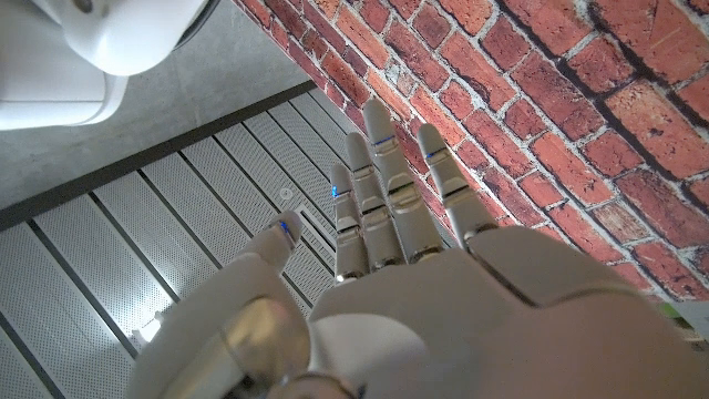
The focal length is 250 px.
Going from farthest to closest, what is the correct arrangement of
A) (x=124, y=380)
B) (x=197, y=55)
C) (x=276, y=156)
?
1. (x=276, y=156)
2. (x=197, y=55)
3. (x=124, y=380)

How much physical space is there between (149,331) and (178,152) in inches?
32.51

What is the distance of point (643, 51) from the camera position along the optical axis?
402mm

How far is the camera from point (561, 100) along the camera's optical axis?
494mm

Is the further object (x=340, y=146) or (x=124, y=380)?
(x=340, y=146)

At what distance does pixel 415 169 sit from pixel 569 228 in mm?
417

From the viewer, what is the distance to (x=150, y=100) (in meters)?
1.13

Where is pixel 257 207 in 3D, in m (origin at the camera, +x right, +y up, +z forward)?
(-0.515, -0.011, 1.384)

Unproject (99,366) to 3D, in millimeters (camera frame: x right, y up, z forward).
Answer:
(-901, -532, 888)

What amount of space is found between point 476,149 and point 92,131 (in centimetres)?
148.0

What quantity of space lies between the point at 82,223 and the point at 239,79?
3.211ft

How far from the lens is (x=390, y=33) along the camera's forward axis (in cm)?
63.5

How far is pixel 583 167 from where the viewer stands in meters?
0.53

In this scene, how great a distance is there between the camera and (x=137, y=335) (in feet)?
3.16

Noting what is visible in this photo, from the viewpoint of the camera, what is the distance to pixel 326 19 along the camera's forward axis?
731 mm

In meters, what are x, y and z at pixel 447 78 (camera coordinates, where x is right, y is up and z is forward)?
(0.241, 0.288, 0.606)

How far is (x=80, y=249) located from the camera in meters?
1.01

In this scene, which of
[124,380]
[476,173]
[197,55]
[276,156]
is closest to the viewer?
[476,173]

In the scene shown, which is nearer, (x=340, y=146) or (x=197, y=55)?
(x=197, y=55)

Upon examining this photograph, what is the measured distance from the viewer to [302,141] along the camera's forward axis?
1722mm

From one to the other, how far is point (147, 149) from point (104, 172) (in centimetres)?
20.4

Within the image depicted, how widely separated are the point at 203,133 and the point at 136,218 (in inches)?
21.83

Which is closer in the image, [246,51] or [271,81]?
[246,51]
